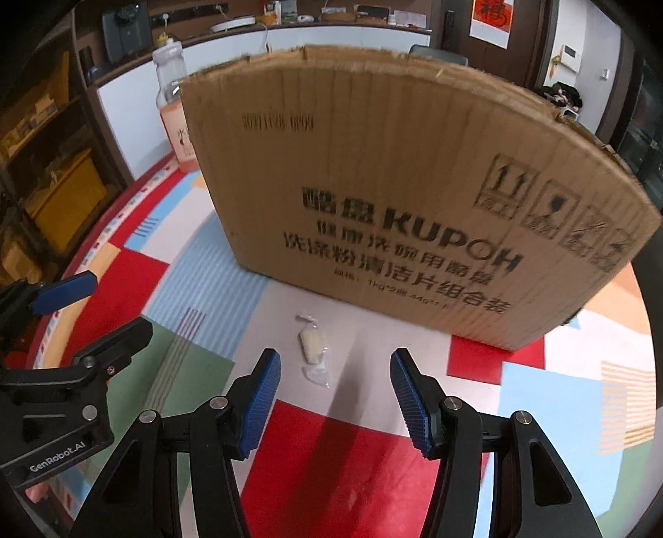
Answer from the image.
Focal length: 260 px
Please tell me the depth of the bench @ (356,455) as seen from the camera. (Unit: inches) ~5.1 inches
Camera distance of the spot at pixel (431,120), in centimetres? ~6.2 centimetres
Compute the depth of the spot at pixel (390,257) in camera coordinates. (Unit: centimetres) ~12.4 centimetres
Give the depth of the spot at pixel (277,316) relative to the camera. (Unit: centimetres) ~18.0 centimetres
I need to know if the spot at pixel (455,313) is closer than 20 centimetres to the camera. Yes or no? Yes
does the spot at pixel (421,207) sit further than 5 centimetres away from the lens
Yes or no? Yes
